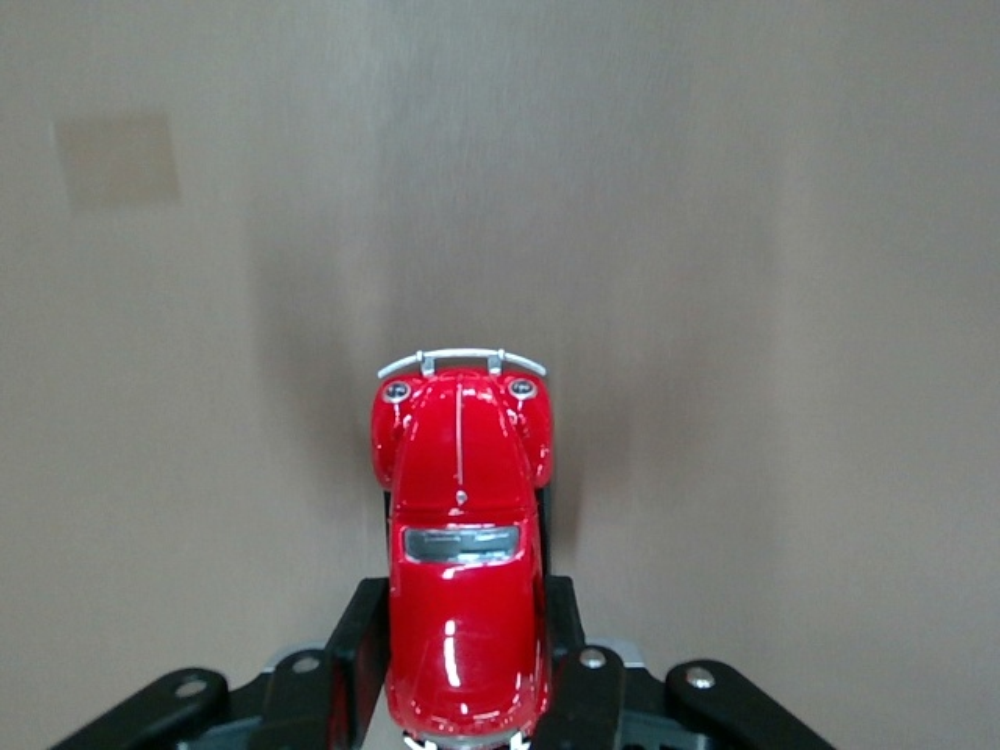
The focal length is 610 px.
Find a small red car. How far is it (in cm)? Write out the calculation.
Location: (460, 414)
Endpoints: (389, 549), (542, 549)
Size in pixels = 542 - 389 = 153 px
Actual size ≈ 3.3 cm
Distance from the camera = focal length × actual size / size in pixels = 610 × 3.3 / 153 = 13.2 cm
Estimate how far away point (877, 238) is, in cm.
15.8
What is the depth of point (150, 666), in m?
0.173
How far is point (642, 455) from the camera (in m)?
0.166
